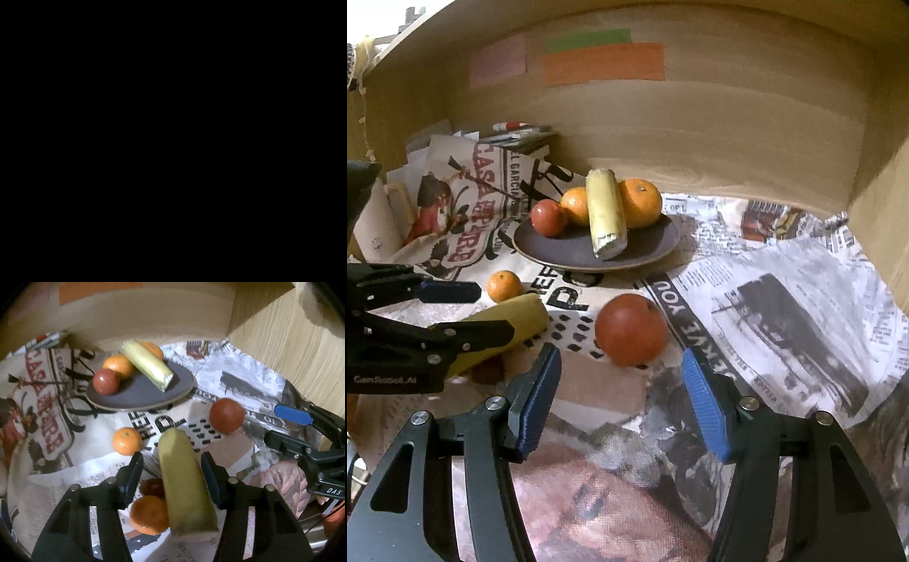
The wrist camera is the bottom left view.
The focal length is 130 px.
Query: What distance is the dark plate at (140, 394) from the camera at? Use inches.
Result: 8.2 in.
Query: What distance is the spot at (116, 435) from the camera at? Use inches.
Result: 5.4 in.
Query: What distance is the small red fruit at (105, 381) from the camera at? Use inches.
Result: 6.8 in.
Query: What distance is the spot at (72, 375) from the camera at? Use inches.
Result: 7.8 in.
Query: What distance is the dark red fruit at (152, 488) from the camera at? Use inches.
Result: 4.3 in.
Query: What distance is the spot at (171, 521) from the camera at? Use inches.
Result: 2.8 in.
